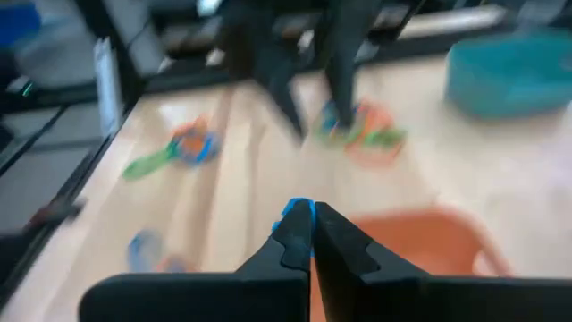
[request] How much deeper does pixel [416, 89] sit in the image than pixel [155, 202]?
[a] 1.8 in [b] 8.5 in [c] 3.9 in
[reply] c
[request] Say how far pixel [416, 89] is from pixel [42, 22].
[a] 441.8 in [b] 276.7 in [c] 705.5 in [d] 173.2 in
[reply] d
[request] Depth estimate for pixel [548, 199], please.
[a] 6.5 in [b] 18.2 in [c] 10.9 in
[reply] c
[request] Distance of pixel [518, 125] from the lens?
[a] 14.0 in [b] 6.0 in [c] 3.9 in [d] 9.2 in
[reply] a
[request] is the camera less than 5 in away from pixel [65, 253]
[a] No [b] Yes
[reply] a
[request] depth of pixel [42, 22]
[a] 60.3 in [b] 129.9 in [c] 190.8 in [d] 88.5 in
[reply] b
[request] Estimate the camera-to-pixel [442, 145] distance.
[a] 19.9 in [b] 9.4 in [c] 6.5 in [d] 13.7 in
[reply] d
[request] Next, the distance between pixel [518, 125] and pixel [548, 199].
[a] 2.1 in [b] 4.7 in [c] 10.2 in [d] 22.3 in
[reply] b
